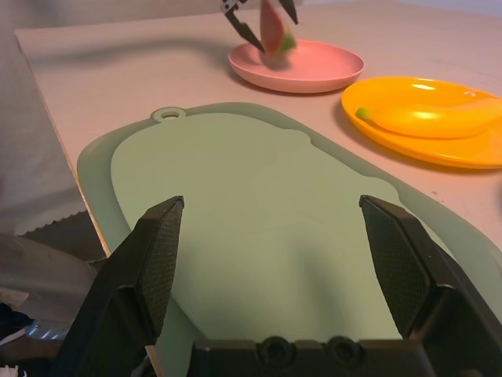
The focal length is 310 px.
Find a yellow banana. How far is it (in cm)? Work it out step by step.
Position in the image: (419, 121)
Edge pixels: (428, 105), (431, 138)
Size in the image = √((431 - 428)² + (138 - 105)²) = 33 px
Actual size ≈ 3.3 cm
Distance = focal length · actual size / size in the image = 310 · 3.3 / 33 = 31.0 cm
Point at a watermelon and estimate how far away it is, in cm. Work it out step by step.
Position in the image: (278, 39)
Edge pixels: (261, 35), (283, 21)
Size in the image = √((283 - 261)² + (35 - 21)²) = 26 px
Actual size ≈ 3.7 cm
Distance = focal length · actual size / size in the image = 310 · 3.7 / 26 = 44.1 cm
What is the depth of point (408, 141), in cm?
28.6
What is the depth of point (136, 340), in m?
0.09
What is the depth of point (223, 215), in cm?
22.0
